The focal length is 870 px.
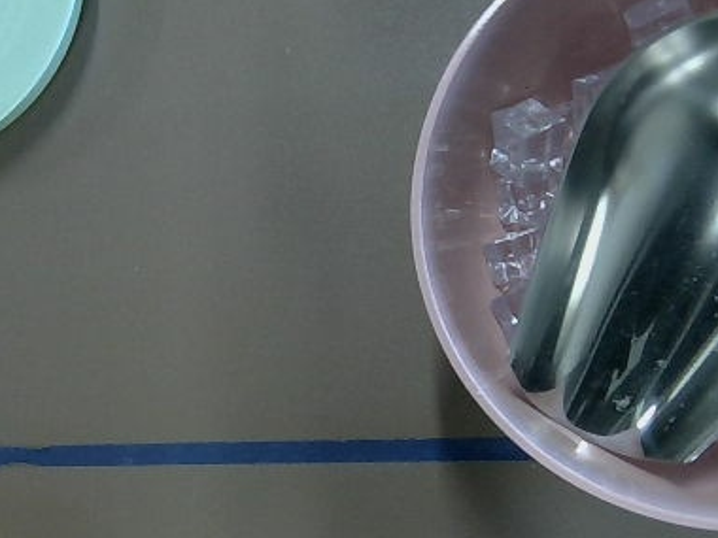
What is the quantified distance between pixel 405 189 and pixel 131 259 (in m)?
0.131

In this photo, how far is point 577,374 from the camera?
293 millimetres

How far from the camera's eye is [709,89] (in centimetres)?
27.3

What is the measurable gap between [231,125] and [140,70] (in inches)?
2.10

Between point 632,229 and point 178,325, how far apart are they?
20.8 centimetres

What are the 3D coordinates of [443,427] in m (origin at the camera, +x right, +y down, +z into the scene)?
(0.036, 0.068, 0.368)

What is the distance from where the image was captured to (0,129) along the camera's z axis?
42.2 cm

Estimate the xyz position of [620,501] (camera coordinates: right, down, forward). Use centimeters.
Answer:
(8.1, 7.1, 26.4)

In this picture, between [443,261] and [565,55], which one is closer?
[443,261]

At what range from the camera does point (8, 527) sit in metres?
0.399

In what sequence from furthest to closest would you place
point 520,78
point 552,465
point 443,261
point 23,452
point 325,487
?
point 23,452 → point 325,487 → point 520,78 → point 443,261 → point 552,465

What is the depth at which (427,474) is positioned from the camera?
0.366m

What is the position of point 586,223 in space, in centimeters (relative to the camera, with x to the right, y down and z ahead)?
(7.4, -1.5, 28.6)

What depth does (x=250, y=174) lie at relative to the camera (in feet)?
1.313

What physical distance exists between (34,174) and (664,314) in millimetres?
294

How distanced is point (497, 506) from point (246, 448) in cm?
11.2

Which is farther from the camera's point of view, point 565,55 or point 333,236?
point 333,236

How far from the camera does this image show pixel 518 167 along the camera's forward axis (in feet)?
1.087

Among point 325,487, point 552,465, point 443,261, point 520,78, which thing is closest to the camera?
point 552,465

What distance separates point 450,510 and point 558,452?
101mm

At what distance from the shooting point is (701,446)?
0.921 ft

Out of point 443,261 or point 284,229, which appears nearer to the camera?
point 443,261

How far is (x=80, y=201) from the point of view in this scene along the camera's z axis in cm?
41.5
